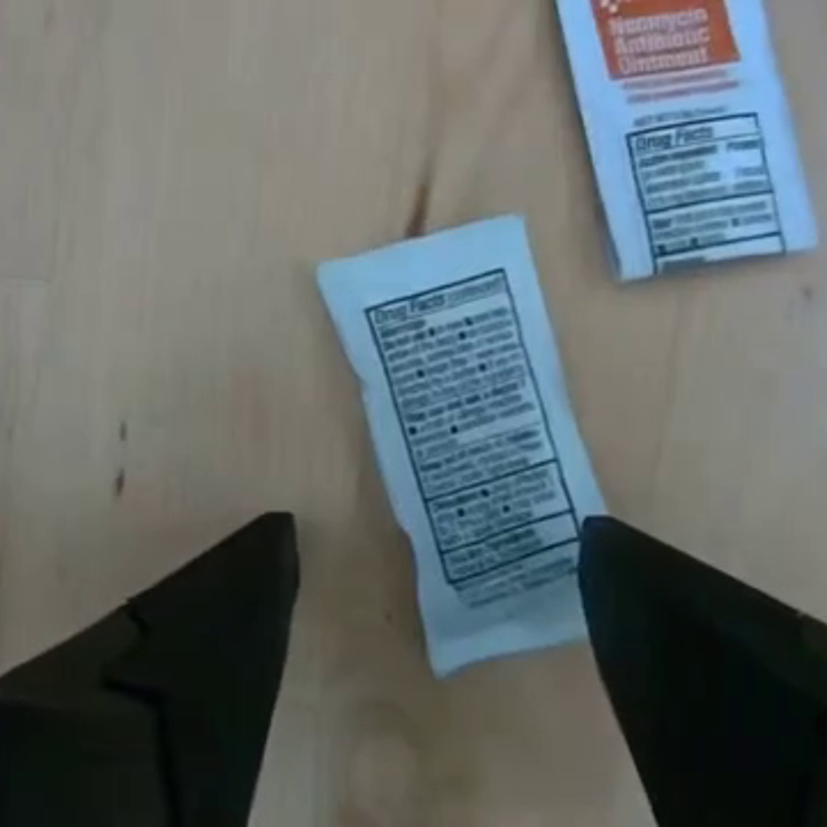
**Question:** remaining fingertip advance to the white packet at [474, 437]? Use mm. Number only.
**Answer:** 6

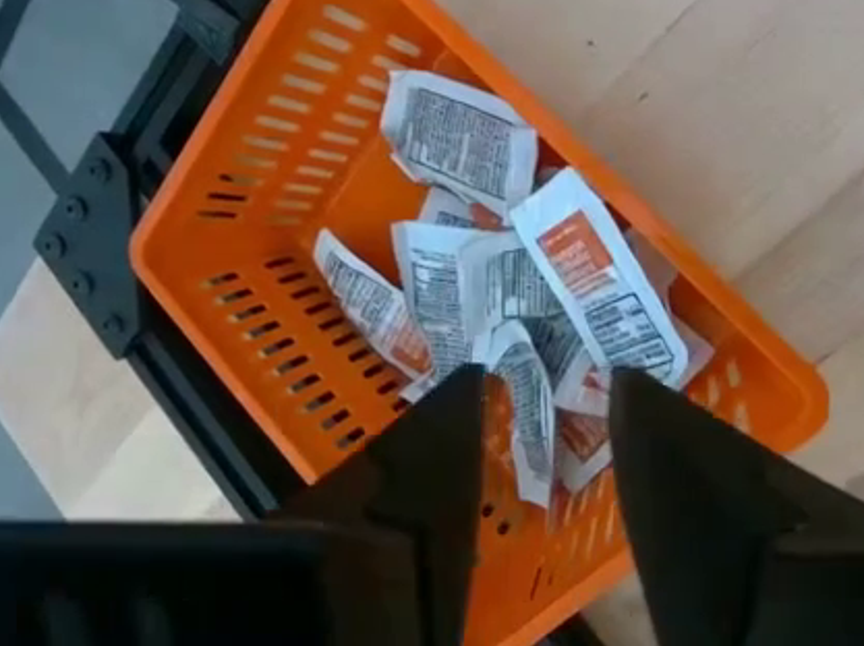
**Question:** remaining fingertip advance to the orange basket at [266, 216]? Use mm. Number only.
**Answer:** 113

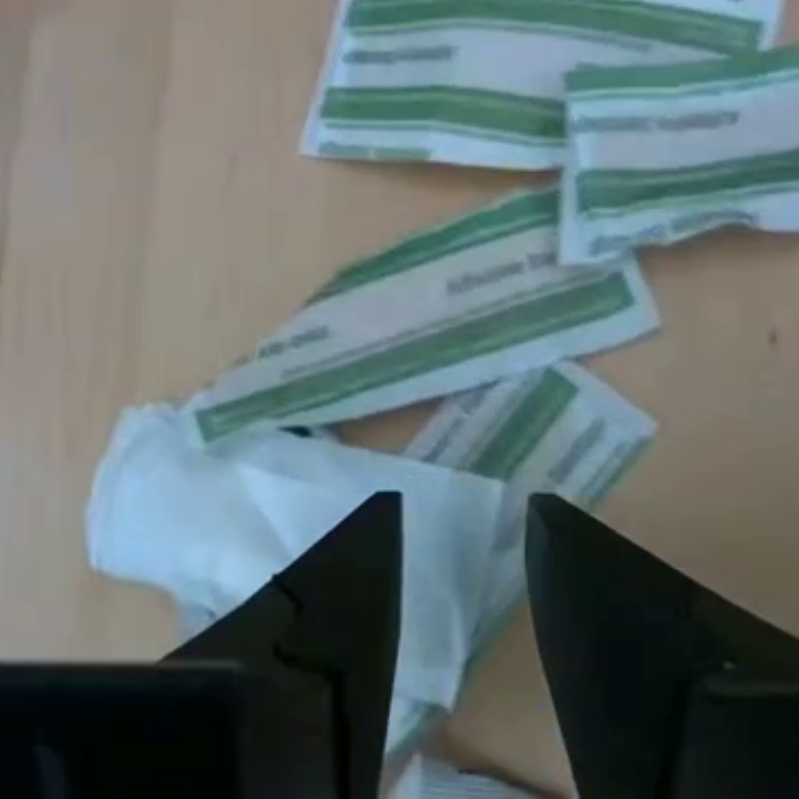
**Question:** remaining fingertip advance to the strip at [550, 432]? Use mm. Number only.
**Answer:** 21

